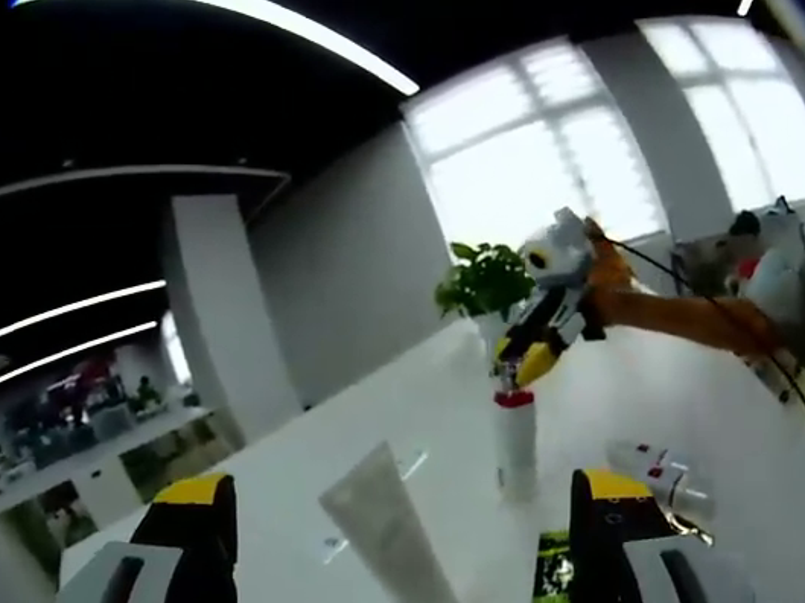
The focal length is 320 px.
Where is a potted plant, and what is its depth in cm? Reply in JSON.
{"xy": [486, 282], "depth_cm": 99.4}
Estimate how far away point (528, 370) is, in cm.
30.2
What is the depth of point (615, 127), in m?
1.650
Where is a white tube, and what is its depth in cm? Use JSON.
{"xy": [393, 544], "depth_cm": 15.6}
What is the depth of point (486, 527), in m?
0.302
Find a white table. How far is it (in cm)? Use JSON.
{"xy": [350, 446], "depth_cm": 66.7}
